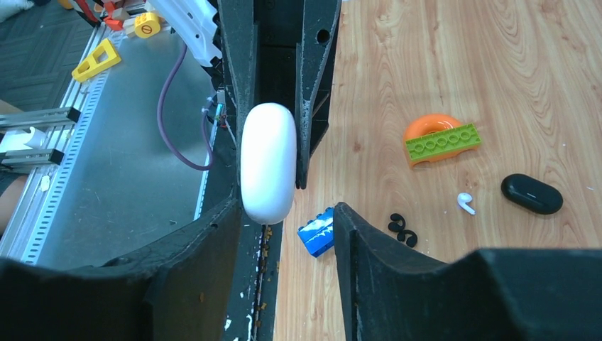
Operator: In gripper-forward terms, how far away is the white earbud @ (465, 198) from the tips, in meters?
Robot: Approx. 0.153 m
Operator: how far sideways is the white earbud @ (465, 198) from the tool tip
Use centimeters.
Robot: 23.4 cm to the right
